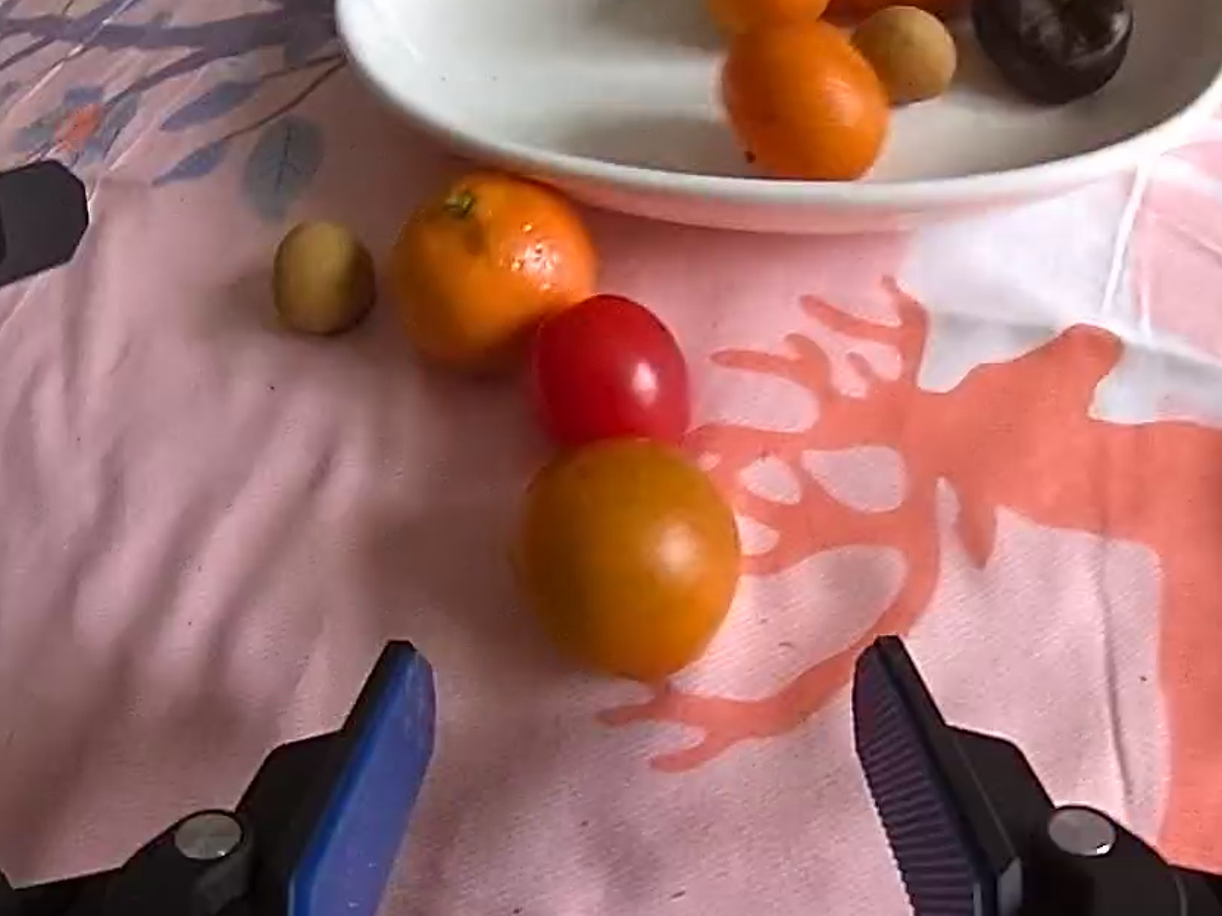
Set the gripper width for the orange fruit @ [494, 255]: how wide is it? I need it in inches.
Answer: The real-world width of the orange fruit @ [494, 255] is close to 1.6in.
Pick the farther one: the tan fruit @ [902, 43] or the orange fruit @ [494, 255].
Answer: Between the tan fruit @ [902, 43] and the orange fruit @ [494, 255], the one lying at greater depth is the tan fruit.
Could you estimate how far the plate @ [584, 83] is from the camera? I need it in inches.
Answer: In this image, the depth of the plate @ [584, 83] is roughly 8.9in.
